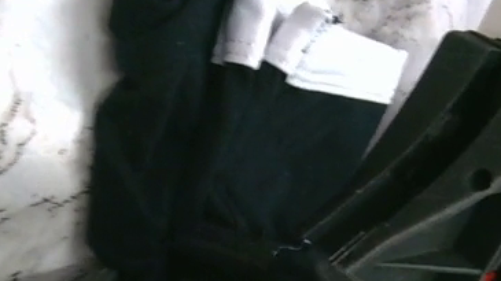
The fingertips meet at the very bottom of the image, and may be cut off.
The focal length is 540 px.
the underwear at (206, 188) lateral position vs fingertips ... 2 millimetres to the left
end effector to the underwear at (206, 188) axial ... 21 millimetres
